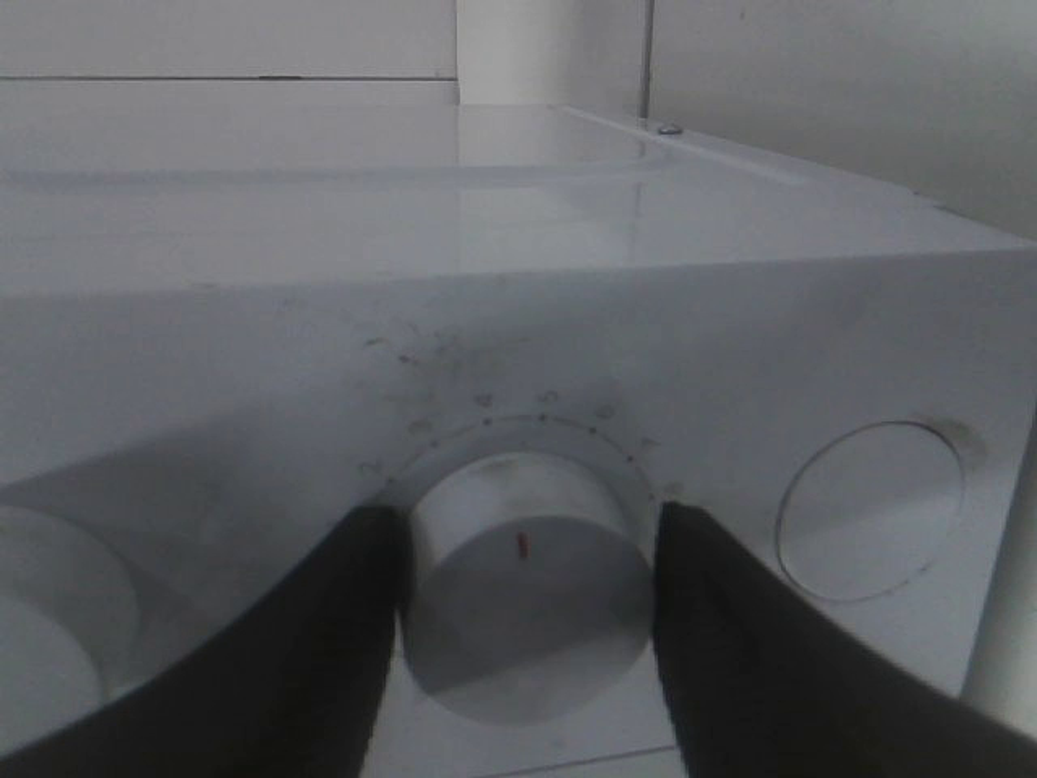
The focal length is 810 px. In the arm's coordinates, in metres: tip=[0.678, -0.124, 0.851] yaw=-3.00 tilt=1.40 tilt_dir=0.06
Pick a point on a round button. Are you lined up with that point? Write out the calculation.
Round button: at (867, 511)
Going straight down, the gripper lands at: (519, 567)
Error right in the image ≈ -0.008 m, after correcting for the viewing angle (in raw pixels, the point is right of the landing spot)
Error up in the image ≈ 0.000 m
Image right, in the arm's axes = (cos(yaw), sin(yaw)) = (cos(-3.00), sin(-3.00)) = (-0.990, -0.141)
Image up, in the arm's axes = (-sin(yaw), cos(yaw)) = (0.141, -0.990)
Move = error right × image right + error up × image up = -0.008 × (-0.990, -0.141) + 0.000 × (0.141, -0.990) = (0.008, 0.001) m
New position = tip + move = (0.678, -0.124) + (0.008, 0.001) = (0.686, -0.123) m
Distance to move = √(0.008² + 0.001²) = 0.008 m
Lined up (within 0.02 m)? 0.008 < 0.02, so yes
